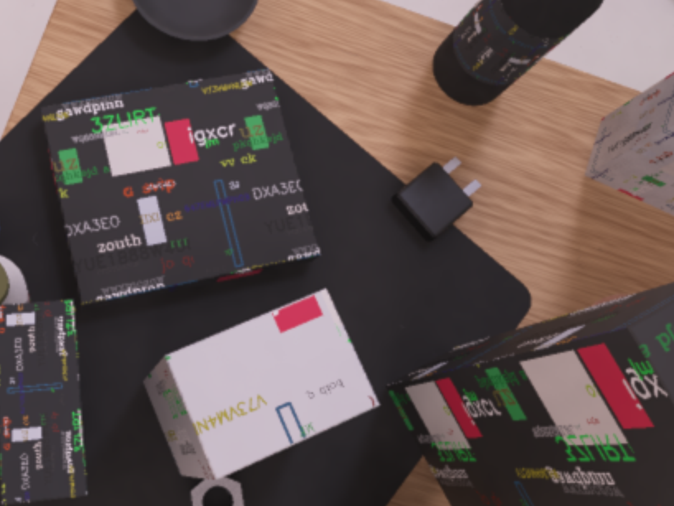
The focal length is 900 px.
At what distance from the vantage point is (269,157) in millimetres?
626

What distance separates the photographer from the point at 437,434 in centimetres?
59.3

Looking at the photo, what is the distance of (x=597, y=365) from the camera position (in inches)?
15.77

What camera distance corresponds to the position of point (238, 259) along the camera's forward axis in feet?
1.979

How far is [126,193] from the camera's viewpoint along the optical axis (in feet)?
1.940

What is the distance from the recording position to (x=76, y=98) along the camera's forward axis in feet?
2.036

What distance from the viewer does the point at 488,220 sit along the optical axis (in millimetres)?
689

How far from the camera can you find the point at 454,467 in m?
0.594

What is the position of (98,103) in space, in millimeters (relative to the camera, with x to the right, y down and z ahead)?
(-164, -104, 600)

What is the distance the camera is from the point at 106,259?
578 millimetres

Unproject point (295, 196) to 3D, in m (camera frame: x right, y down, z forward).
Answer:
(-0.029, -0.039, 0.625)
